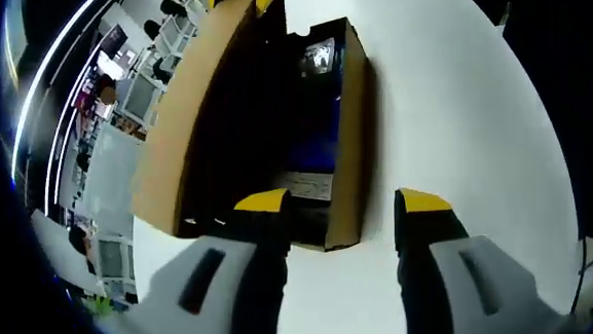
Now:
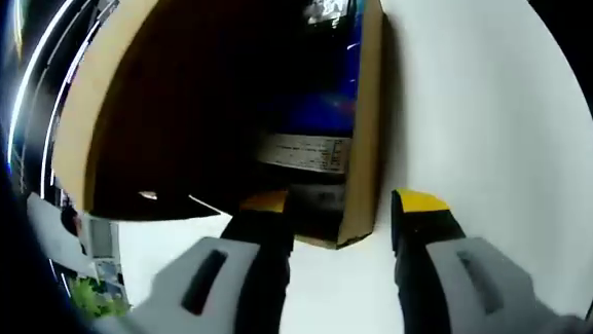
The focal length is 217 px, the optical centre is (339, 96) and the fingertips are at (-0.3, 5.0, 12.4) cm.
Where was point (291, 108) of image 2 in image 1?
[292, 150]
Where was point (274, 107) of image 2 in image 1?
[279, 150]
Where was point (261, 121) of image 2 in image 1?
[269, 161]
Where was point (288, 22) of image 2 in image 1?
[286, 74]
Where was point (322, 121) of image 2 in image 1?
[315, 160]
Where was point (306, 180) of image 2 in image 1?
[304, 204]
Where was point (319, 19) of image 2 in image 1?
[309, 73]
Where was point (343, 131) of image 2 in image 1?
[331, 167]
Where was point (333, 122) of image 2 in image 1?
[324, 161]
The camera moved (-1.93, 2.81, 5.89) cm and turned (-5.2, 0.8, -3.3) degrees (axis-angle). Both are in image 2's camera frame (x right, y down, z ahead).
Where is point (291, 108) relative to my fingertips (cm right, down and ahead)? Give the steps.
Same point in image 1: (292, 150)
Lens distortion: too large to triangulate
Estimated depth ≈ 20.0 cm
Right of the camera = (x - centre x) * depth / focal length = (291 - 339) * 20.0 / 217 = -4.4 cm
Down from the camera = (y - centre y) * depth / focal length = (108 - 96) * 20.0 / 217 = 1.1 cm
From the fingertips = (right, down, depth) - fingertips = (-4.4, 1.1, 20.0) - (-0.3, 5.0, 12.4) = (-4.1, -3.9, 7.6) cm
Between the fingers? no
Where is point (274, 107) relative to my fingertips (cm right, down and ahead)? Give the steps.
Same point in image 1: (279, 150)
Lens distortion: too large to triangulate
Estimated depth ≈ 20.7 cm
Right of the camera = (x - centre x) * depth / focal length = (274 - 339) * 20.7 / 217 = -6.2 cm
Down from the camera = (y - centre y) * depth / focal length = (107 - 96) * 20.7 / 217 = 1.0 cm
From the fingertips = (right, down, depth) - fingertips = (-6.2, 1.0, 20.7) - (-0.3, 5.0, 12.4) = (-5.9, -4.0, 8.3) cm
Between the fingers? no
